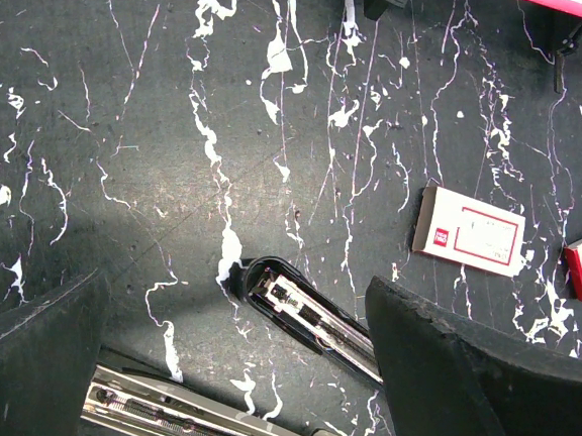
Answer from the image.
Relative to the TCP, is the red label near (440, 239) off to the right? Yes
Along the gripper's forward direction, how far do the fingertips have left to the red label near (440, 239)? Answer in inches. The red label near (440, 239): 2.9 inches.
